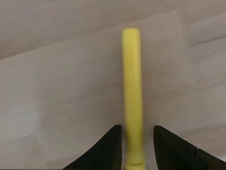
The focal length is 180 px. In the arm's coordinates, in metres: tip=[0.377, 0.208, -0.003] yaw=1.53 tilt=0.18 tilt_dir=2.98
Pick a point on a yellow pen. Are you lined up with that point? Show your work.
Yellow pen: at (131, 84)
Going straight down, the gripper lands at: (136, 132)
Gap right in the image ≈ -0.005 m
Gap up in the image ≈ 0.030 m
Image right, in the arm's axes = (cos(yaw), sin(yaw)) = (cos(1.53), sin(1.53)) = (0.041, 0.999)
Image up, in the arm's axes = (-sin(yaw), cos(yaw)) = (-0.999, 0.041)
Move = gap right · image right + gap up · image up = -0.005 · (0.041, 0.999) + 0.030 · (-0.999, 0.041) = (-0.030, -0.004) m
Goal = tip + move = (0.377, 0.208) + (-0.030, -0.004) = (0.347, 0.204) m
Distance to move = √((-0.030)² + (-0.004)²) = 0.030 m
Lined up (within 0.02 m)? 0.030 ≥ 0.02, so no
